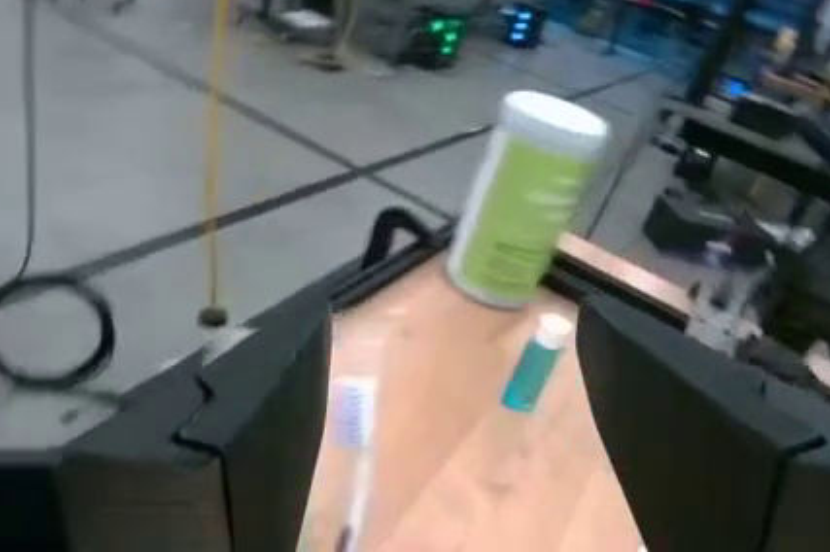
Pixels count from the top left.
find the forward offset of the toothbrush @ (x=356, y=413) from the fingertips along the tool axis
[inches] 4
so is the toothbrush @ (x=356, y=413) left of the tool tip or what Yes
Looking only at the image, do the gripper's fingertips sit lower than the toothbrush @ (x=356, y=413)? No
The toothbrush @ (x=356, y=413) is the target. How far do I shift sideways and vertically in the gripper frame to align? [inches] left by 1 and down by 4
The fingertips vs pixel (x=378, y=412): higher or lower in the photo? Higher
